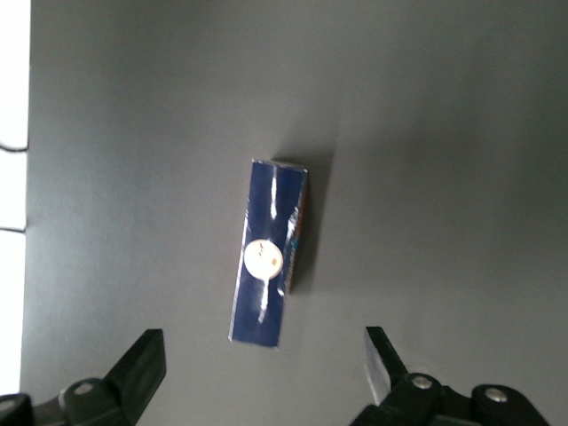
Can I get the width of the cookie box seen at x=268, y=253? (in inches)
1.7 in
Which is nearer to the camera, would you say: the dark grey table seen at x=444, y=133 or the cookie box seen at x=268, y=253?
The cookie box
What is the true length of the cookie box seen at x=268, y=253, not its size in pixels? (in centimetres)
14.8 cm
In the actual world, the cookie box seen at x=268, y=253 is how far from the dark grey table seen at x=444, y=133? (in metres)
0.233 m
